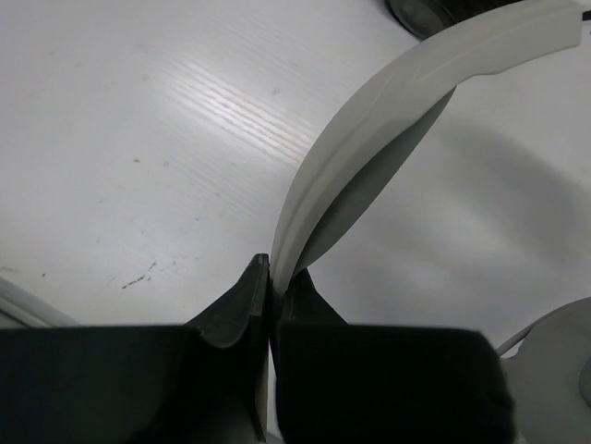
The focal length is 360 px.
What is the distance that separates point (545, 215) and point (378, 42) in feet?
0.66

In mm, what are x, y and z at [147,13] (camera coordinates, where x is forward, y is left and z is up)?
(290, 120, 171)

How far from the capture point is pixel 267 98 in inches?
11.68

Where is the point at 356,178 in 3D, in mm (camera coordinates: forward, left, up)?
(95, -16, 12)

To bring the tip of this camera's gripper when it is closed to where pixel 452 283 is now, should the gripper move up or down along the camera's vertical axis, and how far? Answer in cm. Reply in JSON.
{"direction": "down", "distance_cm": 3.4}

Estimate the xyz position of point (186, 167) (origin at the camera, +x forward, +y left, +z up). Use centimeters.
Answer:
(30.7, 9.3, 4.9)

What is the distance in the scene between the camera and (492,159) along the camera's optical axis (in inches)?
11.73

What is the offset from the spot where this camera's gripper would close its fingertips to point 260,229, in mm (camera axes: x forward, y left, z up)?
(164, 24, 13)

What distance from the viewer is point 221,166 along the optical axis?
1.005ft

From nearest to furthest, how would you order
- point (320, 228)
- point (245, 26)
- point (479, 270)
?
point (320, 228) → point (245, 26) → point (479, 270)

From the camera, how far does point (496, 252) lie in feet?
1.01

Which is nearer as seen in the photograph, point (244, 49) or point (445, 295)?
point (244, 49)

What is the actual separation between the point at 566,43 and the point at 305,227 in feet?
0.25

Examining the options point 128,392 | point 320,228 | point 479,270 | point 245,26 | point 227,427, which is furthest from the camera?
point 479,270

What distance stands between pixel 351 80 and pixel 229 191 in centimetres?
13.5

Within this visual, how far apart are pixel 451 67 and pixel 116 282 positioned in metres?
0.32

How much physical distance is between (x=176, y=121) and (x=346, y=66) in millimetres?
147

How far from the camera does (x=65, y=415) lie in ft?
0.10

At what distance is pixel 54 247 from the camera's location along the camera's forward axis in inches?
12.67

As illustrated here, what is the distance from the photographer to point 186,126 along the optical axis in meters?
0.30

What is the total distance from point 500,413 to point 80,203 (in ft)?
1.16

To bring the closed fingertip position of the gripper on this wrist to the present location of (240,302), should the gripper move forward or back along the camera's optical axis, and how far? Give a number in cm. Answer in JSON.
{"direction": "back", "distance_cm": 5.2}

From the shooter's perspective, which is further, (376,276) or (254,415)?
(376,276)

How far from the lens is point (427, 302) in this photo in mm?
317

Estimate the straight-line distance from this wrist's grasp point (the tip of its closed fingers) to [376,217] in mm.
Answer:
177

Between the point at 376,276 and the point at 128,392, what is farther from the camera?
the point at 376,276

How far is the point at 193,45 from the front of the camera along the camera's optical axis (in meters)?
0.29
